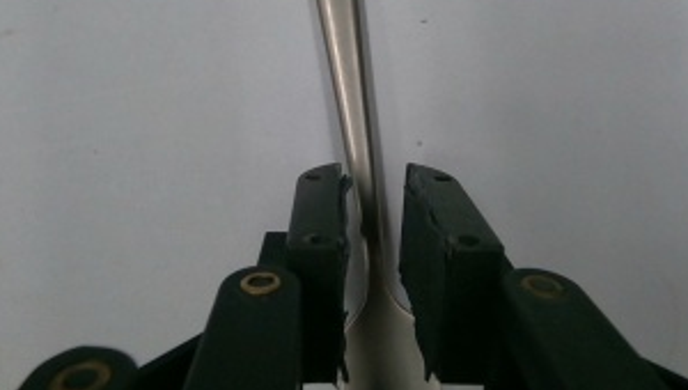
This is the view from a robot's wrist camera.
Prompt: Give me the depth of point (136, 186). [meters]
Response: 0.120 meters

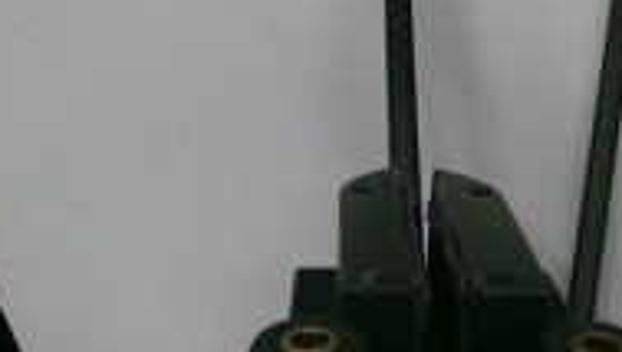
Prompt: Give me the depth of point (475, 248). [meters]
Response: 0.080 meters

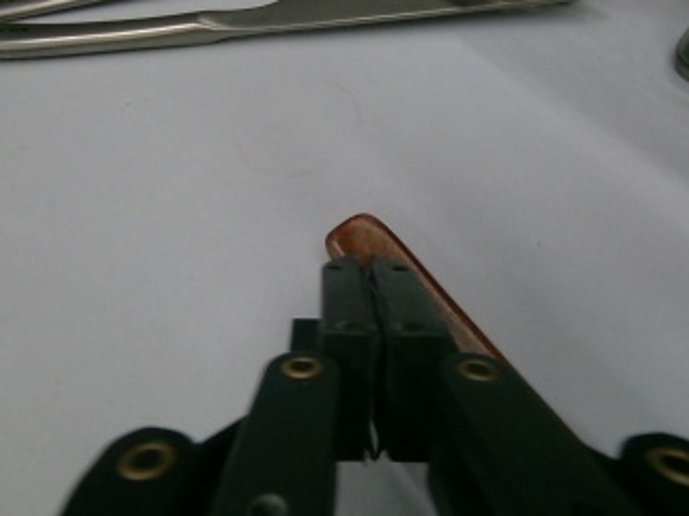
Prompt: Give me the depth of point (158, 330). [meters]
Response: 0.116 meters

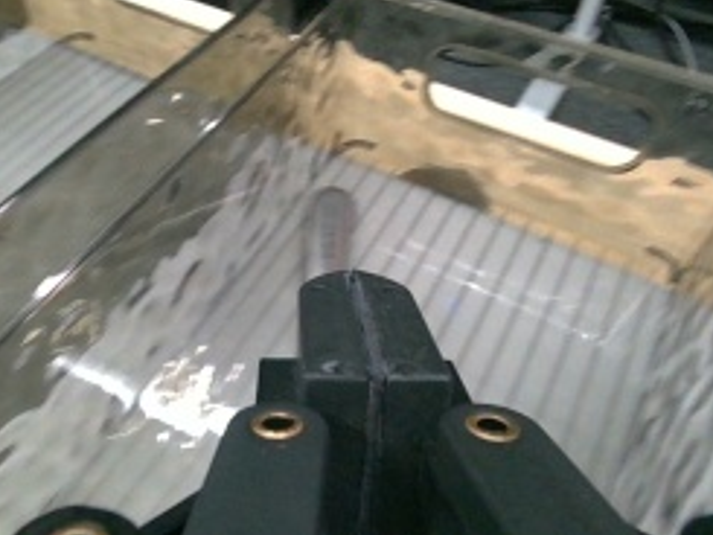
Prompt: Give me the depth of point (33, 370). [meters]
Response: 0.155 meters

